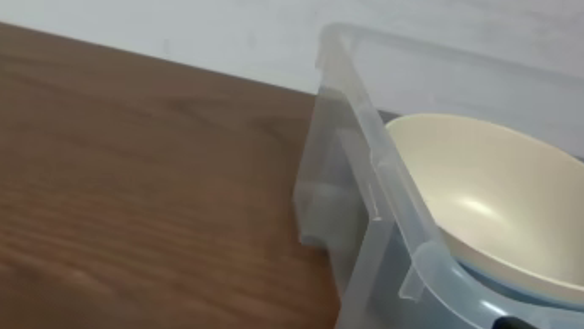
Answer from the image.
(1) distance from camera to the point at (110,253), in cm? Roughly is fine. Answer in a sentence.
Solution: In camera coordinates, the point at (110,253) has a depth of 34 cm.
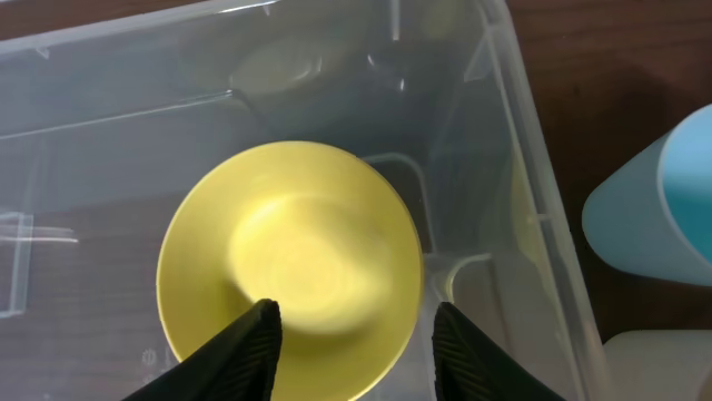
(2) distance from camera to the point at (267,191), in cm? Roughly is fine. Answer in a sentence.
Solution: In camera coordinates, the point at (267,191) has a depth of 17 cm.
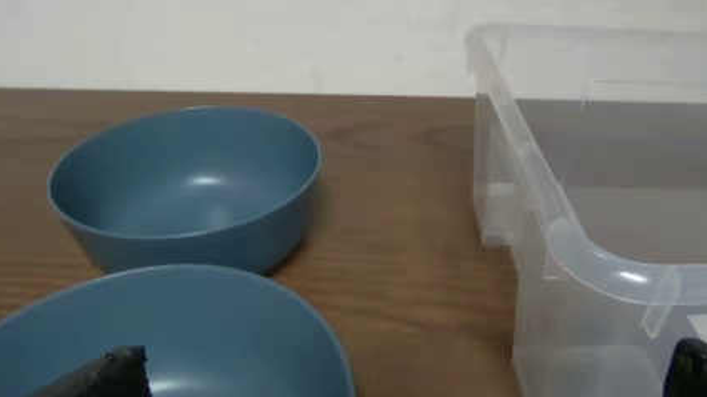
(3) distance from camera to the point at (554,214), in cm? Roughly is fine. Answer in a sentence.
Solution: In camera coordinates, the point at (554,214) has a depth of 18 cm.
